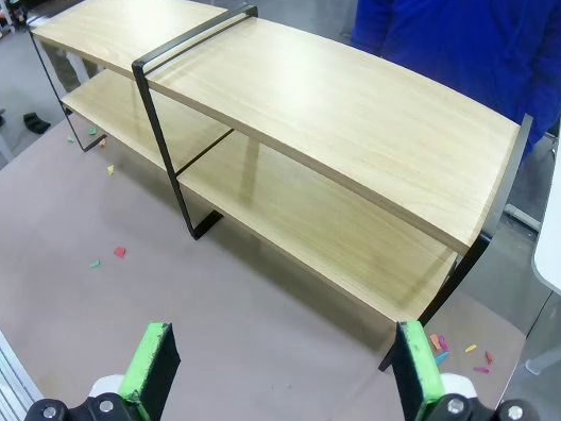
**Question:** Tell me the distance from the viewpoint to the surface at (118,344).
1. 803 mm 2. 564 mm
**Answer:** 2

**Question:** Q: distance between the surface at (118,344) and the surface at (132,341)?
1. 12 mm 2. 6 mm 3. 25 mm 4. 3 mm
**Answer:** 3

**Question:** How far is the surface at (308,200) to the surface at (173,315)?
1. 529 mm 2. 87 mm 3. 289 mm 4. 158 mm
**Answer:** 3

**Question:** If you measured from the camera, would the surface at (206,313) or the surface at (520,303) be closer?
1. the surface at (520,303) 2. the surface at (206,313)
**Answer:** 2

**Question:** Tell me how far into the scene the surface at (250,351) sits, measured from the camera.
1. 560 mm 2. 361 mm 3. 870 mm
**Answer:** 1

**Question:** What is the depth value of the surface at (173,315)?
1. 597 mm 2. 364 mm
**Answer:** 1

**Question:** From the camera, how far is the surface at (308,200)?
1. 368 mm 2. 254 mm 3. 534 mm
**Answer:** 3

